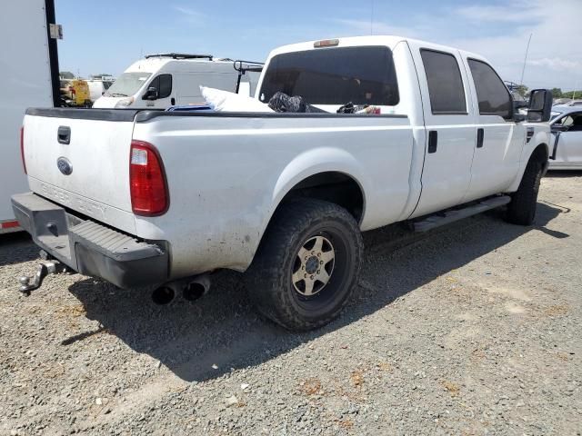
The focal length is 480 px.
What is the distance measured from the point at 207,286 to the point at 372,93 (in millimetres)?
2156

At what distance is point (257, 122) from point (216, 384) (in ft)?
4.84

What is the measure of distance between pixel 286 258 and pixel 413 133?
59.8 inches

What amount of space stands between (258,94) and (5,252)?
2.88m

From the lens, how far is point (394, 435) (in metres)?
2.33

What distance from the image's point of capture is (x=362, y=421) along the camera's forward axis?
2.41 meters

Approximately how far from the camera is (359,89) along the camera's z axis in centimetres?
404

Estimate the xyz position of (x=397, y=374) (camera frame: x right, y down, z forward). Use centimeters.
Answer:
(62, 91, 280)

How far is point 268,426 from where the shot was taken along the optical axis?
2.36 metres

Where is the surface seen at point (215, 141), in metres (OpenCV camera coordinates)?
(-0.39, -0.40, 2.49)

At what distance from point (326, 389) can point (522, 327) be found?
65.3 inches

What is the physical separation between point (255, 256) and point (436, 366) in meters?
1.28

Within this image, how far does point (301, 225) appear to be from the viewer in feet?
9.67

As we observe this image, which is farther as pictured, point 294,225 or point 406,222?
point 406,222

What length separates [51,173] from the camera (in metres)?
3.06

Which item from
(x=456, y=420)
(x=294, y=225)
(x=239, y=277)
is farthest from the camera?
(x=239, y=277)

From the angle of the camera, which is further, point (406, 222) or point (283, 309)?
point (406, 222)

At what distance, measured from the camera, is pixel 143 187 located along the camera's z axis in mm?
2336

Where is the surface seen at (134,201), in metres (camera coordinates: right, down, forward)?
(-0.78, -0.08, 2.38)

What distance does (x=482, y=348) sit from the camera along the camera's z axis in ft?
10.3

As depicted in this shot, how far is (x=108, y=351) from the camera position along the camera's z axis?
293 centimetres

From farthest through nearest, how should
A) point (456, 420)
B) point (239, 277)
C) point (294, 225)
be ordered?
point (239, 277)
point (294, 225)
point (456, 420)

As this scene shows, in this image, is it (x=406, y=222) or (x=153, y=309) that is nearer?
(x=153, y=309)
